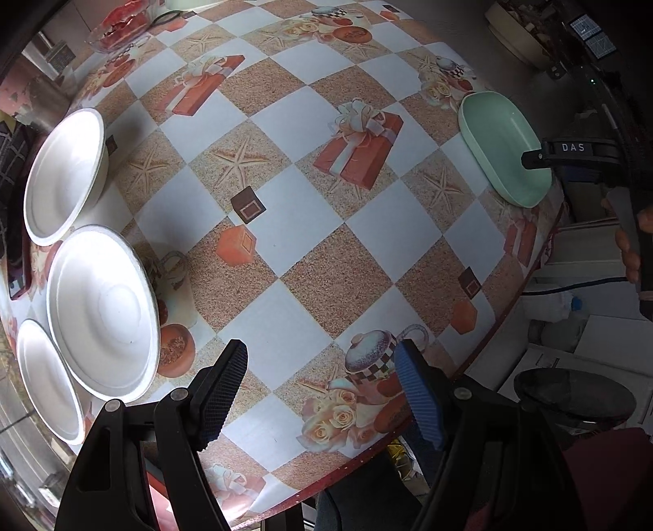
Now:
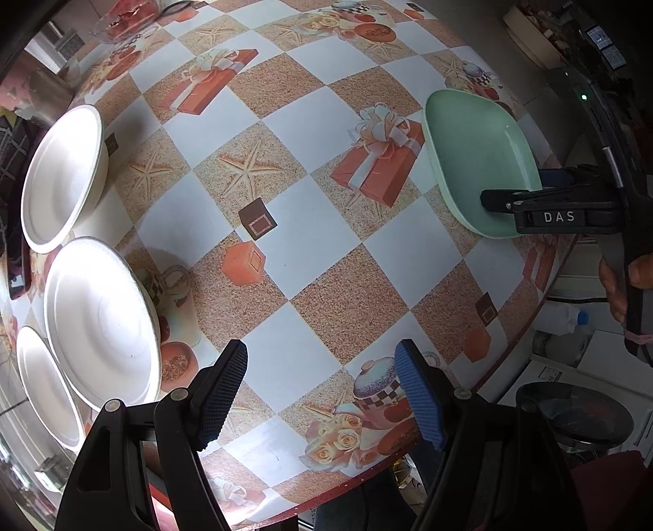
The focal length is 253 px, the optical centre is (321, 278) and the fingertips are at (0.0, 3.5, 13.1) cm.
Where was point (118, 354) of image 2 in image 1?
[118, 341]
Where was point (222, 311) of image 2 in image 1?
[217, 291]
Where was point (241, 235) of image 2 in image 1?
[233, 220]
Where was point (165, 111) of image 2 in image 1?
[161, 113]
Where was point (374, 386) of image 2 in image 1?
[365, 360]
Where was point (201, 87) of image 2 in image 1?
[193, 91]
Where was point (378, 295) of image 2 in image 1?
[363, 270]
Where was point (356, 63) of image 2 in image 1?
[334, 64]
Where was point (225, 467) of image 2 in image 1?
[224, 452]
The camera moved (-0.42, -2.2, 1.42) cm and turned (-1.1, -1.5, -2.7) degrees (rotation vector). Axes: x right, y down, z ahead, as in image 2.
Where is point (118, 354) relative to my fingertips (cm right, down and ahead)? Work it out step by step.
Same point in image 1: (118, 341)
Lens distortion: too large to triangulate
Estimated depth ≈ 16.9 cm
Right of the camera ≈ -18.8 cm
Down from the camera ≈ 7.1 cm
From the fingertips = (right, down, depth) - fingertips = (-18.8, 7.1, 16.9) - (0.0, 3.5, 13.1) = (-18.8, 3.6, 3.8) cm
Between the fingers? no
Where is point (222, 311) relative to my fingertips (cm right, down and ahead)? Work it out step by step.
Same point in image 1: (217, 291)
Lens distortion: small
Without the rotation = (217, 291) rotated by (1.1, 1.5, 2.7) degrees = (224, 281)
Shift in y = 281 - 311 = -30 px
Pixels from centre = 281 - 278 = 3 px
Depth = (focal length * move down - pixels from centre * move ahead) / shift = (253 * (-2.2) - 3 * 1.42) / (-30) = (-556.6 - 4.26) / (-30) = -560.86 / (-30) = 18.7 cm
Right of the camera ≈ -7.8 cm
Down from the camera ≈ 2.6 cm
From the fingertips = (right, down, depth) - fingertips = (-7.8, 2.6, 18.7) - (0.0, 3.5, 13.1) = (-7.8, -0.9, 5.6) cm
Between the fingers? no
